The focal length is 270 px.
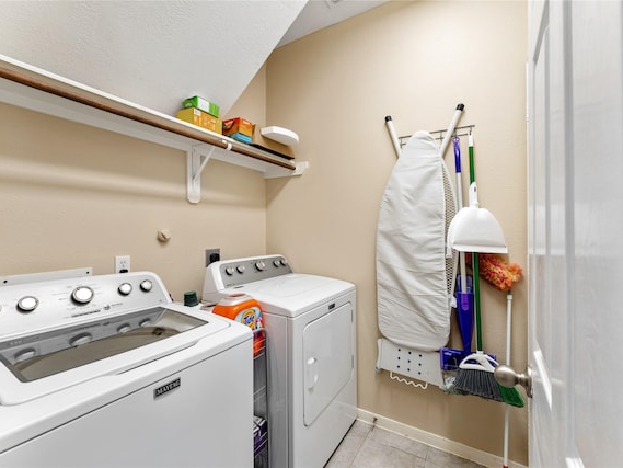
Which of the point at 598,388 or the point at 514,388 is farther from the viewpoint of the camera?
the point at 514,388

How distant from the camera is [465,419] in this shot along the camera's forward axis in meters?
1.65

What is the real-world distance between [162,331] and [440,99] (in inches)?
77.1

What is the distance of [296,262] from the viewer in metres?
2.26

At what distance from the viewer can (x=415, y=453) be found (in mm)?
1689

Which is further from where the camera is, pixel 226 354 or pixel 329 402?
pixel 329 402

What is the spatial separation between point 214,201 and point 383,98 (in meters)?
1.40

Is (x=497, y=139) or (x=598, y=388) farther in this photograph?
(x=497, y=139)

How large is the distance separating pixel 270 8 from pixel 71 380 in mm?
1919

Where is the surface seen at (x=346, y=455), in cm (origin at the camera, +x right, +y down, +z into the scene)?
(22, 136, 168)

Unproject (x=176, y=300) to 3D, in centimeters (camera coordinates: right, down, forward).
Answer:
(-85, 42, 173)

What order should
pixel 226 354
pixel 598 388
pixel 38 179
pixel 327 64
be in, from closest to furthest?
1. pixel 598 388
2. pixel 226 354
3. pixel 38 179
4. pixel 327 64

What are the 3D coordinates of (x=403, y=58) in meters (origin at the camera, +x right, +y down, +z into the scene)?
(0.62, -1.18, 1.84)

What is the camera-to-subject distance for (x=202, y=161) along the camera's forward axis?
6.02 ft

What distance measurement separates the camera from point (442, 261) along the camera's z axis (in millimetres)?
1580

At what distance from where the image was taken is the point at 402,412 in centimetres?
184

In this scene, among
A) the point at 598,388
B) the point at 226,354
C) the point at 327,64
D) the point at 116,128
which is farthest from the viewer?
the point at 327,64

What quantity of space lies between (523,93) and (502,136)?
238 mm

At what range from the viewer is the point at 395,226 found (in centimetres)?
175

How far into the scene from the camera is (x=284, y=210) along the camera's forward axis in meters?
2.32

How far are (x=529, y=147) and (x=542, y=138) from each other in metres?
0.32

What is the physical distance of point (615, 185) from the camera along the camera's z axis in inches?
10.4

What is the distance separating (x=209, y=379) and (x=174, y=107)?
58.7 inches
